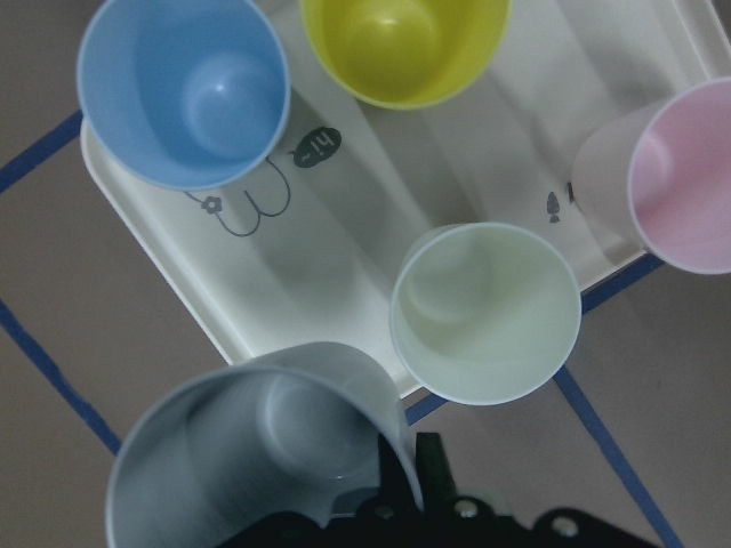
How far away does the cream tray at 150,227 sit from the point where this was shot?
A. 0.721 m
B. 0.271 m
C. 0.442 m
B
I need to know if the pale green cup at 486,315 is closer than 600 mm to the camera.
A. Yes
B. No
A
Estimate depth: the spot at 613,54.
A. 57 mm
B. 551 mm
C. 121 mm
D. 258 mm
D
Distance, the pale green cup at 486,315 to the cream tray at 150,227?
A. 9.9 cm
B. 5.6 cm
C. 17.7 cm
C
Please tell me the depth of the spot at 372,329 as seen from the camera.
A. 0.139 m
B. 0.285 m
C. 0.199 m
B
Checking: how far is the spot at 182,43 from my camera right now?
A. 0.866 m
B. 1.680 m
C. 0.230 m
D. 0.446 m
C
